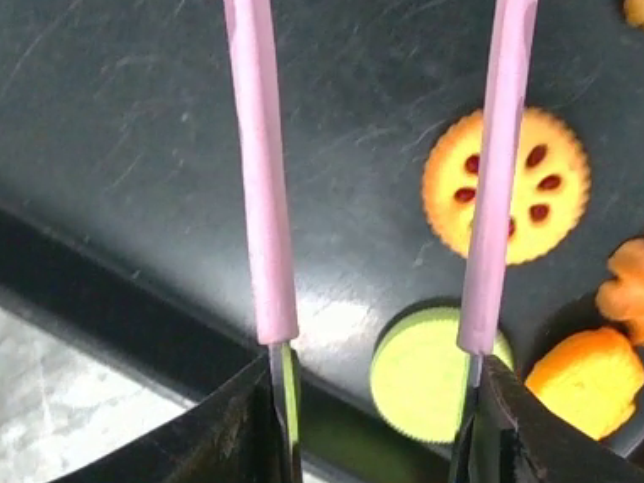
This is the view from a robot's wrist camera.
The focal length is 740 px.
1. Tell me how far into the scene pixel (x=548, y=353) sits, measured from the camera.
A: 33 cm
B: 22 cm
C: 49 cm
B: 22 cm
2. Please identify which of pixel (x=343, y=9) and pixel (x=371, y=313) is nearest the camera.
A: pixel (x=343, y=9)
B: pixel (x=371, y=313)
A: pixel (x=343, y=9)
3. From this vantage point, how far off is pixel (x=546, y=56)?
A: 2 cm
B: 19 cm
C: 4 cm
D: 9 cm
B: 19 cm
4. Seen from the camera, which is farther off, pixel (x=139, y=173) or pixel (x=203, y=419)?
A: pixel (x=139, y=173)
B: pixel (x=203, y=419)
A: pixel (x=139, y=173)
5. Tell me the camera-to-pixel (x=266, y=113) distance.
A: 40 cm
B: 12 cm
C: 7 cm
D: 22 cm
B: 12 cm
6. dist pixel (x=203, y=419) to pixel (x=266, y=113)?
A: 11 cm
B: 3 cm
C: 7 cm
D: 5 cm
D: 5 cm
